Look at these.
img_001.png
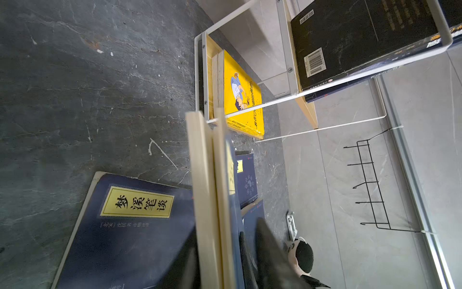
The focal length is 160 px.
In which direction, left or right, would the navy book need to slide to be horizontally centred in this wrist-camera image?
right
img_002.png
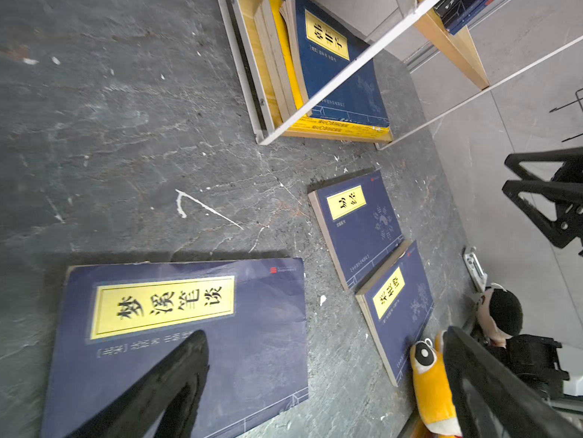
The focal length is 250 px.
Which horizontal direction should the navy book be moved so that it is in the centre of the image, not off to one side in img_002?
left
